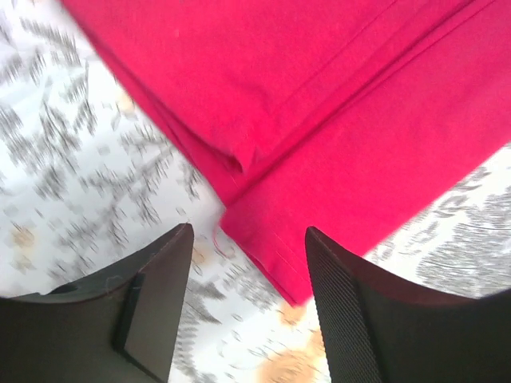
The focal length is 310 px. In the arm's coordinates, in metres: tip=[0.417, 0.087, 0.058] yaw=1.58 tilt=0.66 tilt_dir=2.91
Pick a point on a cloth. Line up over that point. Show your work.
Cloth: at (320, 160)
Spot straight below the gripper: (235, 209)
Gap right in the image ≈ 0.052 m
Gap up in the image ≈ 0.028 m
Image right, in the arm's axes = (cos(yaw), sin(yaw)) = (cos(1.58), sin(1.58)) = (-0.009, 1.000)
Image up, in the arm's axes = (-sin(yaw), cos(yaw)) = (-1.000, -0.009)
Move = gap right × image right + gap up × image up = 0.052 × (-0.009, 1.000) + 0.028 × (-1.000, -0.009) = (-0.028, 0.052) m
New position = tip + move = (0.417, 0.087) + (-0.028, 0.052) = (0.389, 0.139) m
Distance to move = √((-0.028)² + 0.052²) = 0.059 m
Lined up to begin with (within 0.02 m)? 0.059 ≥ 0.02, so no
